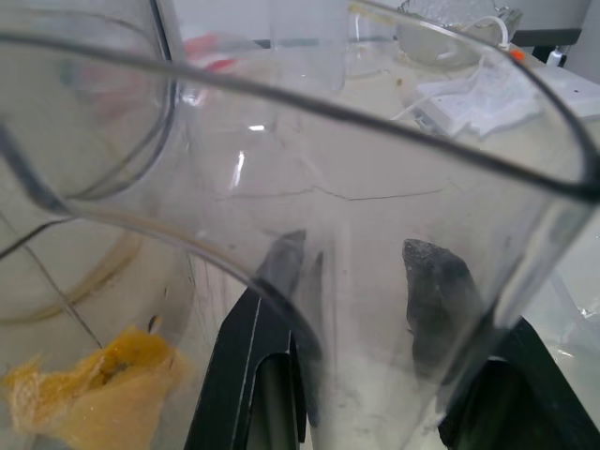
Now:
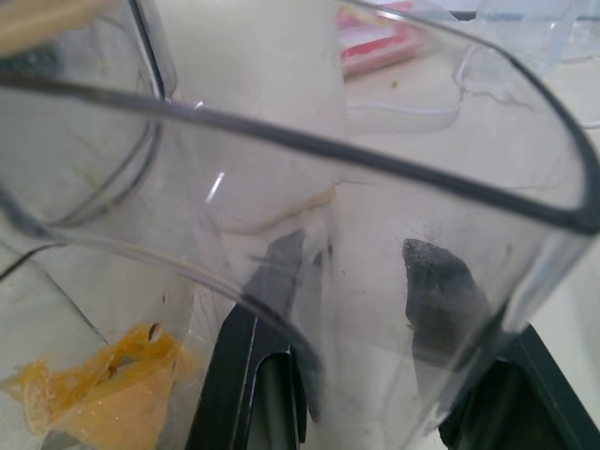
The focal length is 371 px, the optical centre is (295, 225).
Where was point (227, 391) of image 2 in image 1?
on the gripper
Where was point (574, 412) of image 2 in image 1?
on the gripper
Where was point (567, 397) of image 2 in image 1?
on the gripper
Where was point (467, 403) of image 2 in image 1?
on the gripper
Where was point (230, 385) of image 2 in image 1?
on the gripper
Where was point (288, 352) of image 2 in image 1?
on the gripper
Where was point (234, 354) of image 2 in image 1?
on the gripper
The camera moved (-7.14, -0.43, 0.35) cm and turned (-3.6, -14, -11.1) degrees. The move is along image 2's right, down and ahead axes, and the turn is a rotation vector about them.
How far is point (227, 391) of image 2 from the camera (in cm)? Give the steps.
Match in image 1: it moves with the camera, so can't triangulate
Depth ≈ 5.6 cm
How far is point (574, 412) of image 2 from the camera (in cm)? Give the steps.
Match in image 1: it moves with the camera, so can't triangulate
Depth ≈ 5.7 cm
